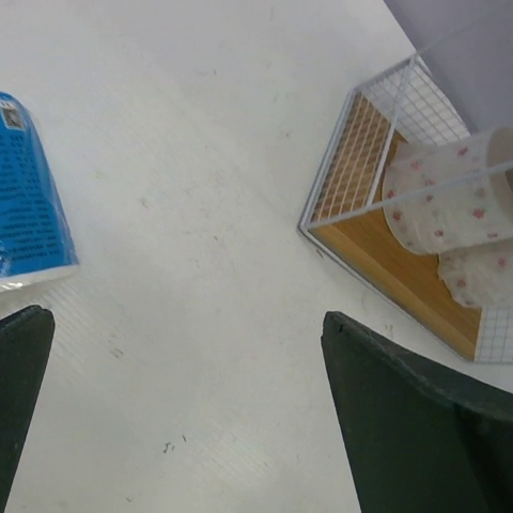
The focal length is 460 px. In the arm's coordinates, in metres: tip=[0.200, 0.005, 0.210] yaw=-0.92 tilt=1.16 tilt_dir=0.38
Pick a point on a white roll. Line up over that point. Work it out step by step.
White roll: at (486, 208)
Spot straight below the gripper: (42, 335)
Error right in the picture ≈ 0.362 m
Error up in the picture ≈ 0.120 m
Picture right, in the arm's axes = (cos(yaw), sin(yaw)) = (cos(-0.92), sin(-0.92)) = (0.606, -0.796)
Picture up, in the arm's axes = (-sin(yaw), cos(yaw)) = (0.796, 0.606)
Move = error right × picture right + error up × picture up = 0.362 × (0.606, -0.796) + 0.120 × (0.796, 0.606) = (0.315, -0.215) m
New position = tip + move = (0.200, 0.005) + (0.315, -0.215) = (0.515, -0.210) m
Length of the move = √(0.315² + (-0.215)²) = 0.381 m
Lined up before moving (within 0.02 m)? 0.381 ≥ 0.02, so no
